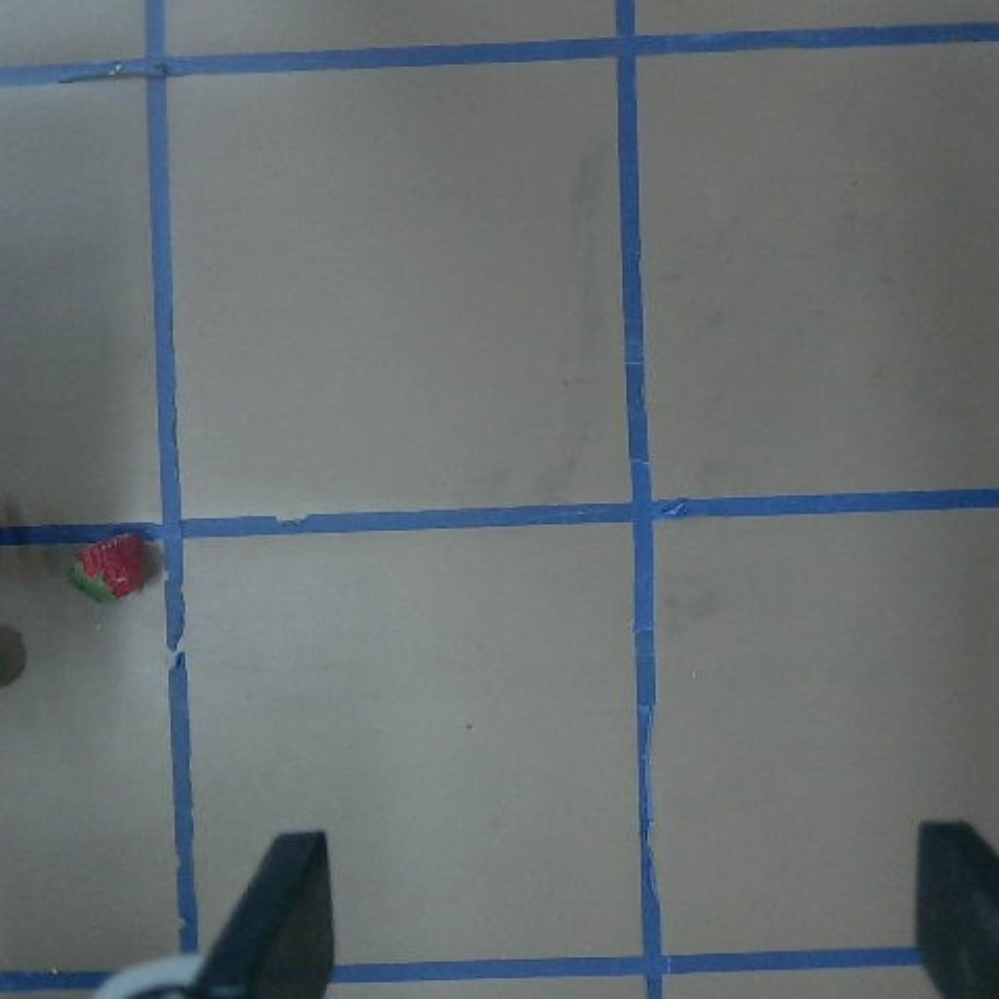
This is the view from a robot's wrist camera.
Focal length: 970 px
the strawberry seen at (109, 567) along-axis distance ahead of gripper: 31.0 centimetres
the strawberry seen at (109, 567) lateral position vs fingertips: 22.8 centimetres to the left
